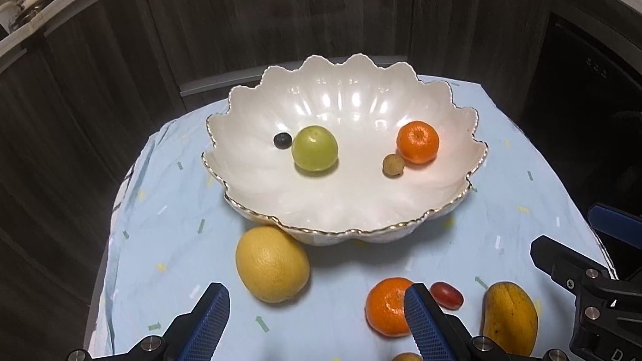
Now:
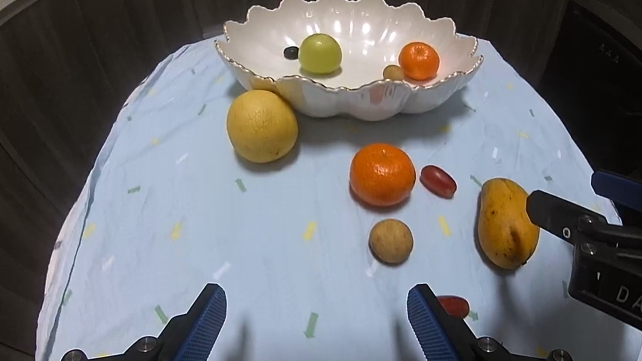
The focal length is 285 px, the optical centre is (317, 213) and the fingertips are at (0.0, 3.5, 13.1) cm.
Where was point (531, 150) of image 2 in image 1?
[531, 227]
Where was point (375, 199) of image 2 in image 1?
[391, 331]
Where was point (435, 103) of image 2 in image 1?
[441, 214]
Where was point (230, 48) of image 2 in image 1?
[218, 153]
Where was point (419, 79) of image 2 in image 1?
[419, 164]
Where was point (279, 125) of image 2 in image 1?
[293, 275]
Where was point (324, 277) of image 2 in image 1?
out of view
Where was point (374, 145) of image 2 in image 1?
[386, 280]
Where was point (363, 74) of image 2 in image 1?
[361, 164]
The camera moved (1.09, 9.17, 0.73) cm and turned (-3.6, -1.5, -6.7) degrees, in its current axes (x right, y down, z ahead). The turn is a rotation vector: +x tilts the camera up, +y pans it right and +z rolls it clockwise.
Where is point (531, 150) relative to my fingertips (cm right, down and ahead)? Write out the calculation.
In image 1: (531, 227)
Lens distortion: too large to triangulate
Depth by eye ≈ 22.8 cm
Right of the camera ≈ 22.1 cm
Down from the camera ≈ -6.5 cm
Offset = (right, down, depth) - fingertips = (22.1, -6.5, 22.8) - (0.0, 3.5, 13.1) = (22.1, -10.0, 9.7) cm
If I closed now, would that point be between the fingertips? no
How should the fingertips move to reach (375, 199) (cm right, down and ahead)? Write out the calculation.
In image 1: (391, 331)
Lens distortion: too large to triangulate
Depth by eye ≈ 18.5 cm
Right of the camera = (x - centre x) * depth / focal length = (375 - 317) * 18.5 / 285 = 3.8 cm
Down from the camera = (y - centre y) * depth / focal length = (199 - 213) * 18.5 / 285 = -0.9 cm
Offset = (right, down, depth) - fingertips = (3.8, -0.9, 18.5) - (0.0, 3.5, 13.1) = (3.8, -4.4, 5.4) cm
If I closed now, would that point be between the fingertips? no
